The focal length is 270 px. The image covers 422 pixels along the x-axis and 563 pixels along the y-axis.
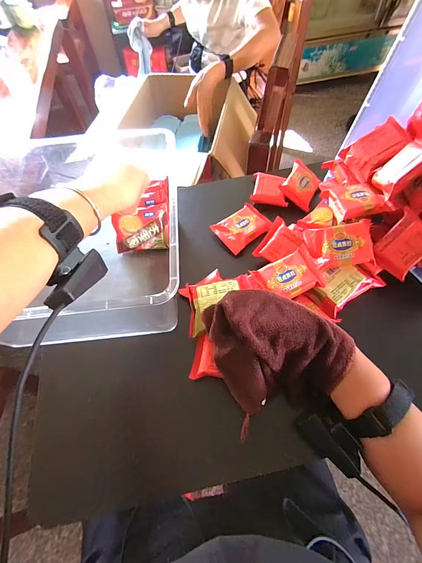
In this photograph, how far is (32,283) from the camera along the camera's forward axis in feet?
0.702

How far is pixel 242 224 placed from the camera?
475 millimetres

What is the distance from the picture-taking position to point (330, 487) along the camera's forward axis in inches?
17.32

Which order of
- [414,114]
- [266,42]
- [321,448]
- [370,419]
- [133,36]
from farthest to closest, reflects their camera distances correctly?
[133,36], [266,42], [414,114], [321,448], [370,419]

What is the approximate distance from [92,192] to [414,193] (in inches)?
17.59

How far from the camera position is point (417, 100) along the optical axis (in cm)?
43.9

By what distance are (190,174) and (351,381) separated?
509 millimetres

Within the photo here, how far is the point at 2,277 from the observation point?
0.609ft

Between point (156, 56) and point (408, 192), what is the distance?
236.7cm

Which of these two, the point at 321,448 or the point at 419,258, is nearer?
the point at 321,448

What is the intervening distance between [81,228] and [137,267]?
0.730 feet

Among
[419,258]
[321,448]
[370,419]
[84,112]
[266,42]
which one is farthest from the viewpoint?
[84,112]

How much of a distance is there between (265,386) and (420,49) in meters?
0.510

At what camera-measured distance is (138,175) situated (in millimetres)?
358

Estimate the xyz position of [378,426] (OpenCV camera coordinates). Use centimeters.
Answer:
(17.0, 14.8, 27.3)

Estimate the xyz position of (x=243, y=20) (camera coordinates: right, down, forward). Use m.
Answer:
(0.112, -0.895, 0.924)

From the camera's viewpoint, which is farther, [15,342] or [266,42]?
[266,42]

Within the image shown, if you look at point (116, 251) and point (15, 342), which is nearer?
point (15, 342)

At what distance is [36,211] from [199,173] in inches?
17.90

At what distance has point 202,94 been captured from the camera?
2.797ft

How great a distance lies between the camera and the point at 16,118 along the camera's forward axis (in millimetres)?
970

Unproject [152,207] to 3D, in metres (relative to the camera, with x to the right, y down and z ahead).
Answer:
(-0.098, -0.123, 0.448)

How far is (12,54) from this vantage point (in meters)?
1.231
